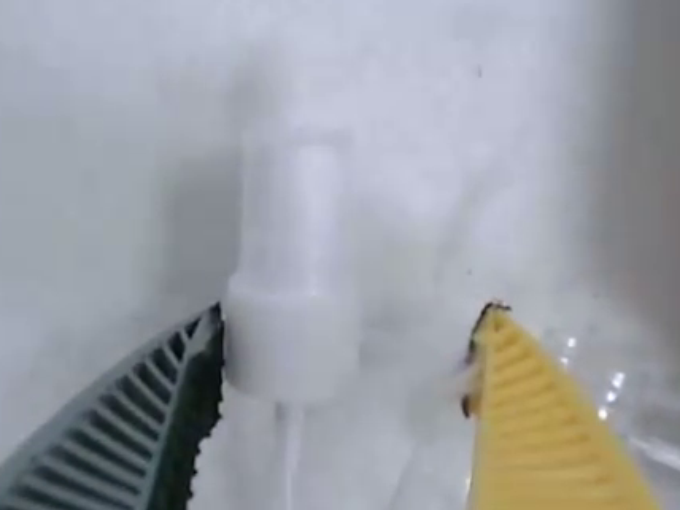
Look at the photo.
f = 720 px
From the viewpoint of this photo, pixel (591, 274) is 6 inches away.
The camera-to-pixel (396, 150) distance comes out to 5 inches.
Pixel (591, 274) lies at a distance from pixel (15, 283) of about 4 inches.
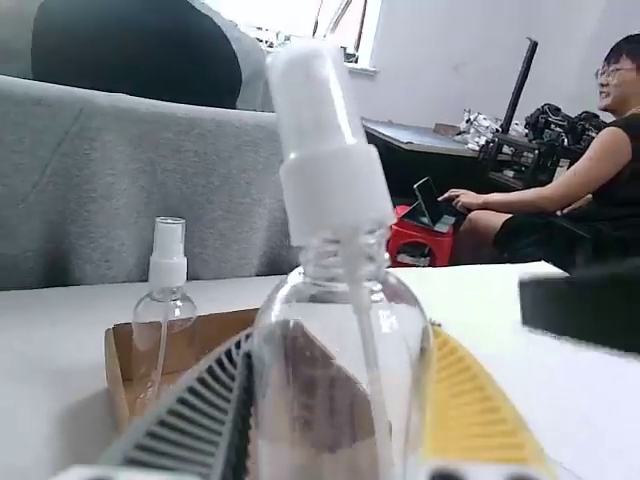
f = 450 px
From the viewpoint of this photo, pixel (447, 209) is 65 inches away.
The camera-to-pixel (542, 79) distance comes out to 93 inches.
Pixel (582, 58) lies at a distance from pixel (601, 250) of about 60 inches.
